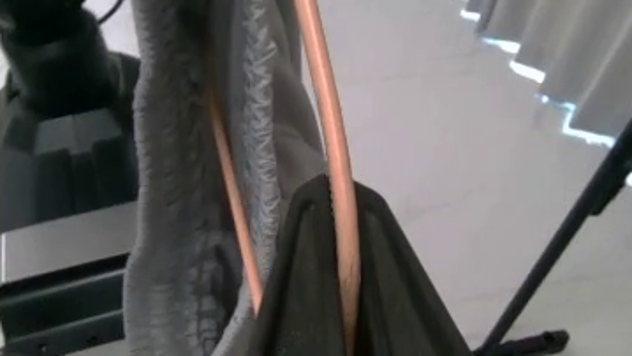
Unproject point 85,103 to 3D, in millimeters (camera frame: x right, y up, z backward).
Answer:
(-209, 68, -505)

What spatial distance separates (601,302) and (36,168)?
1.219m

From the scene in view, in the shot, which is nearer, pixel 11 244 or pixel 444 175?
pixel 11 244

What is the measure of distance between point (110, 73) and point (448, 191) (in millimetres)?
1092

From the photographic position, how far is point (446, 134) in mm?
1622

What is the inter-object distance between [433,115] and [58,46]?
52.26 inches

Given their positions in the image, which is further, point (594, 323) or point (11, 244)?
point (594, 323)

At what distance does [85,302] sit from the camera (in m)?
0.407

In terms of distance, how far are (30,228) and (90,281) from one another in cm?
7.0

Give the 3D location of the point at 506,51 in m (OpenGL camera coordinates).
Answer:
(0.631, 0.418, -1.947)

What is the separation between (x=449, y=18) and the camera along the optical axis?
2066 mm

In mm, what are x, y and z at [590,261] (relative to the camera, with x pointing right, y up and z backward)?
(645, -198, -1353)

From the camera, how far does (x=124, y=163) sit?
0.489 metres

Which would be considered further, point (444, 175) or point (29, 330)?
point (444, 175)

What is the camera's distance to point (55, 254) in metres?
0.413

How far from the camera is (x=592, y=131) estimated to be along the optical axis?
5.437ft

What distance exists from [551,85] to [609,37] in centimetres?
21.7

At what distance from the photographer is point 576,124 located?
1679 millimetres

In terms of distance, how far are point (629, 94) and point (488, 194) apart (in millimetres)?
476

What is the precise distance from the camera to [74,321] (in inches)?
15.97

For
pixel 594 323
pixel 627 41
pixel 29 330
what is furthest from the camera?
pixel 627 41

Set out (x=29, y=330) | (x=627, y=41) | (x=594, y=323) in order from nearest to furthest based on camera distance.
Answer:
(x=29, y=330)
(x=594, y=323)
(x=627, y=41)

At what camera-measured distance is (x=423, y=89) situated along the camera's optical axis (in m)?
1.758
